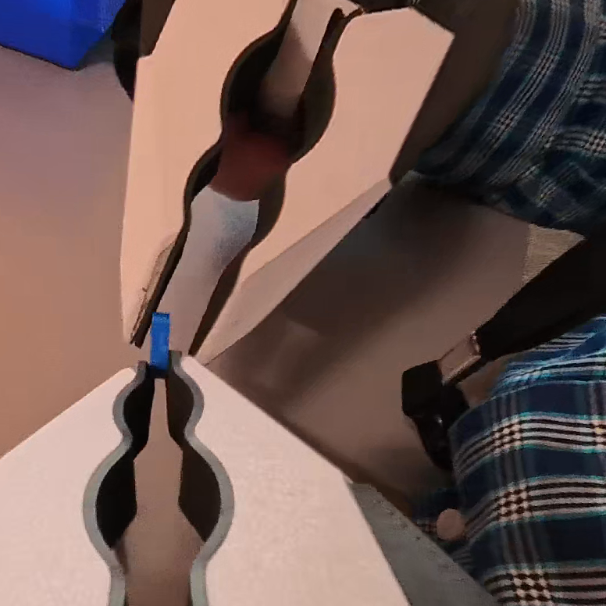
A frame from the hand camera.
Q1. Estimate, in the real 3D scene, the distance from the spot at pixel (582,68) to the spot at pixel (110,540).
Options: 1103 millimeters | 557 millimeters | 282 millimeters | 2182 millimeters
A1. 282 millimeters

Q2. how far away is the spot at pixel (165,439) from the camera in this shot
Options: 305 millimeters | 210 millimeters | 442 millimeters
A2. 210 millimeters

Q3. Between the spot at pixel (110,540) and the spot at pixel (54,272), which is at greater depth?
Options: the spot at pixel (110,540) | the spot at pixel (54,272)
A3. the spot at pixel (54,272)

Q4. I'd like to know how much farther the spot at pixel (582,68) is than the spot at pixel (264,295) from where the camera is.
Options: 88 millimeters | 480 millimeters | 155 millimeters | 272 millimeters
A4. 155 millimeters

Q5. Between the spot at pixel (54,272) and the spot at pixel (165,439), what's the distance?
Options: 87 millimeters | 178 millimeters | 365 millimeters | 43 millimeters
A5. 87 millimeters

